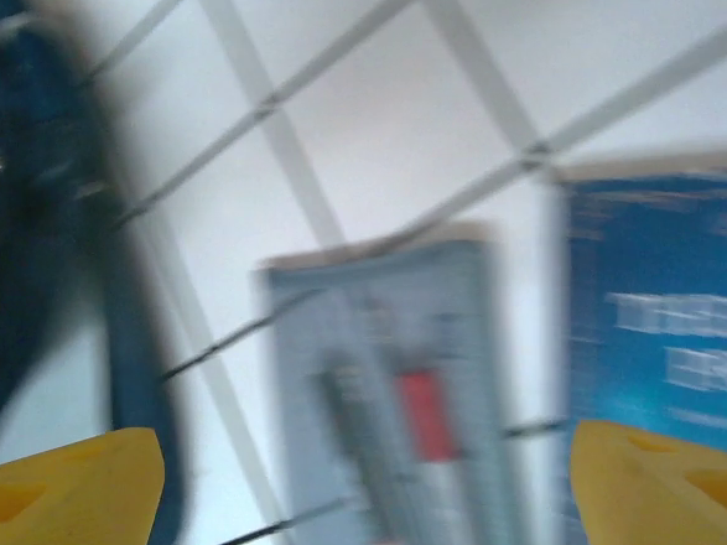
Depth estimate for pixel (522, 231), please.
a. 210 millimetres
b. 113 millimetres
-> a
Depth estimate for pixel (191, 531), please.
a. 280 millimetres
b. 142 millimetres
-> a
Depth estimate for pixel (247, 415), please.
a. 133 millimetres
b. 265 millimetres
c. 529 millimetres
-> b
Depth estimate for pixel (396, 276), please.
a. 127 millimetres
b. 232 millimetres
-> b
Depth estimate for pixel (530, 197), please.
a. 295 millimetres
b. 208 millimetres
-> b
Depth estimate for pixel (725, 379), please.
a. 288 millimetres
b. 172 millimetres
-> b
